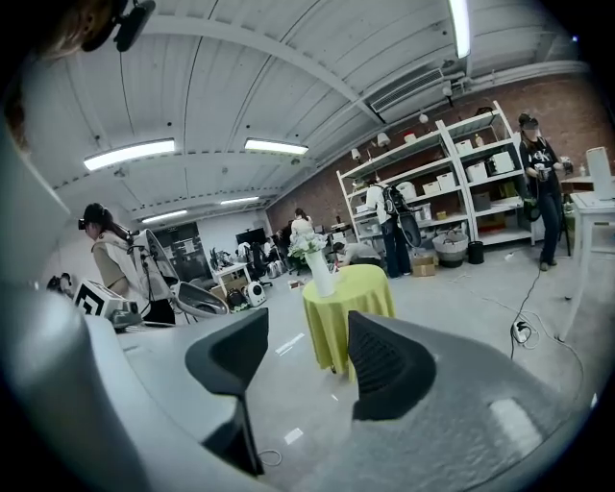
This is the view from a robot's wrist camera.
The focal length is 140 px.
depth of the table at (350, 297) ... 24.2 in
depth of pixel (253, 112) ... 63.9 in
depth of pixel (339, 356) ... 24.7 in
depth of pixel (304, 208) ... 182.6 in
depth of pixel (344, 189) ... 108.1 in
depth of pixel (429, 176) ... 78.7 in
